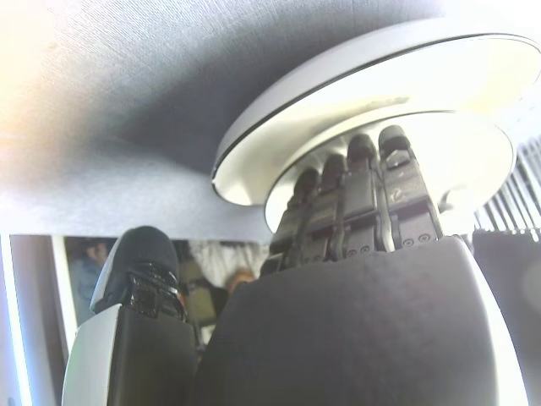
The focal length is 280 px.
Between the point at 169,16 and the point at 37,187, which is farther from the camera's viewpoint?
the point at 37,187

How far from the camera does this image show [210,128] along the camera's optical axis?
156 millimetres

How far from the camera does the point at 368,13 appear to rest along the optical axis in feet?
0.361

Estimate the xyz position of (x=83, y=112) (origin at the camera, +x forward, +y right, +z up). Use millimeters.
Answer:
(114, -86, 43)

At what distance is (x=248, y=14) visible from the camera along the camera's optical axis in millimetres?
95

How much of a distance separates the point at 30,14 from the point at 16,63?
0.020 metres

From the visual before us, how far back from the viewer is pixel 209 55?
0.350 ft

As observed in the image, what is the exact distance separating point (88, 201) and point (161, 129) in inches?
3.97

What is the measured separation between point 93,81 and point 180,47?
0.035 m

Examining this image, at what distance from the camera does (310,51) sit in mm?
121

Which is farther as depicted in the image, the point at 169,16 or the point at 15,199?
the point at 15,199

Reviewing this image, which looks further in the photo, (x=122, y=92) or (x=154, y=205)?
(x=154, y=205)

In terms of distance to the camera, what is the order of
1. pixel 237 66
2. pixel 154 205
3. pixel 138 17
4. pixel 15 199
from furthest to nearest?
1. pixel 154 205
2. pixel 15 199
3. pixel 237 66
4. pixel 138 17

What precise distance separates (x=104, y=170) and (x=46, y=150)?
35 millimetres

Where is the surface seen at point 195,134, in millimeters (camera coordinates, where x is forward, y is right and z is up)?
(157, -53, 46)

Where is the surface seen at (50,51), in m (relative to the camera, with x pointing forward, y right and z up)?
(0.084, -0.074, 0.051)

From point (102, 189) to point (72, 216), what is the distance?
0.168ft

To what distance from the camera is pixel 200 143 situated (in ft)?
0.553

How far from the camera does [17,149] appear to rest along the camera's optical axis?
0.122 metres

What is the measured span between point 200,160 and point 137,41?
3.97 inches

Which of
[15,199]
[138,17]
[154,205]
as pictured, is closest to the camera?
[138,17]

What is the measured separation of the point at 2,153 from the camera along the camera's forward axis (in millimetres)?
121

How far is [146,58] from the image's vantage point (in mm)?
99
